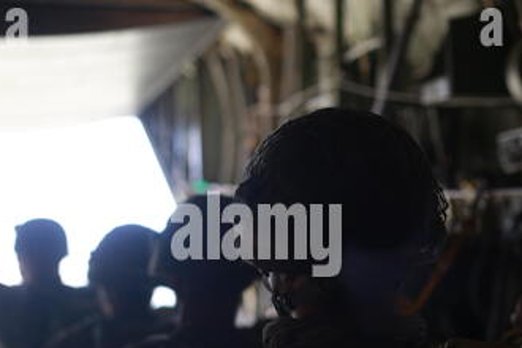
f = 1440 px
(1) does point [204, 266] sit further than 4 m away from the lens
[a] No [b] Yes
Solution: a
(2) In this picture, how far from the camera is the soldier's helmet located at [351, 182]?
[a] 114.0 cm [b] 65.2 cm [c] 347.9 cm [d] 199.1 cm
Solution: d
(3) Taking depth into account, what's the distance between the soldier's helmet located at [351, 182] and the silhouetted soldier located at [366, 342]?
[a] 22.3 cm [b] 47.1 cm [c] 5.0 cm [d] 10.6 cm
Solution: a
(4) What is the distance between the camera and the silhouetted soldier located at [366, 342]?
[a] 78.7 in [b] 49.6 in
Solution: a
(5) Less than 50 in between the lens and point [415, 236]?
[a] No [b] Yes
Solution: a
